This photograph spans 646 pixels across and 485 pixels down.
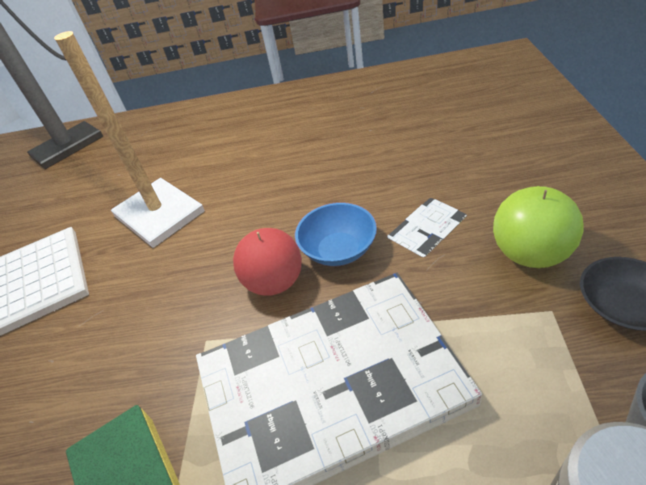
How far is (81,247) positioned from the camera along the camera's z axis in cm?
63.0

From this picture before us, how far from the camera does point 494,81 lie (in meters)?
0.766

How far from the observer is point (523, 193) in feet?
1.553

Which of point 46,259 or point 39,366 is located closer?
point 39,366

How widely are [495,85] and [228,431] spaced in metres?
0.649

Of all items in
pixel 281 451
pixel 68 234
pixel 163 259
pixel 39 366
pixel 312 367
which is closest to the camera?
pixel 281 451

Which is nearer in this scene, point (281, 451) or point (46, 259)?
point (281, 451)

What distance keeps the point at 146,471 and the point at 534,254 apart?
0.393 m

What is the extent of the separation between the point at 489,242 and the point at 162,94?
248.4cm

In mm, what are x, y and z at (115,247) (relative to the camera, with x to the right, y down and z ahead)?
(-271, 7, 620)

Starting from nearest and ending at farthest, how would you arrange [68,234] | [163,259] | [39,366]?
1. [39,366]
2. [163,259]
3. [68,234]

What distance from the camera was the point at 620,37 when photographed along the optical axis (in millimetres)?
2313

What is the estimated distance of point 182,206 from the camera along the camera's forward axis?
0.635 m

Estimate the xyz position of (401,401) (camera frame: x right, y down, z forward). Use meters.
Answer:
(0.066, 0.133, 0.397)

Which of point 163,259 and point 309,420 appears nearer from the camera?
point 309,420

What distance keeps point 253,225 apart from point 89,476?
1.071 feet

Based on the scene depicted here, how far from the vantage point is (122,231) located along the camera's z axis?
64.1 centimetres

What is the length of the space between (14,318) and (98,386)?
15.3 cm

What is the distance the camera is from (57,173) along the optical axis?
2.516 ft

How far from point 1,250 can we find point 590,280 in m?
0.729

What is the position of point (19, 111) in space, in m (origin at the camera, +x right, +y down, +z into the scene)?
(-1.214, -0.525, 1.899)

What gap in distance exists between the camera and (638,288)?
45.9 cm

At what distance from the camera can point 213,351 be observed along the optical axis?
46.0cm
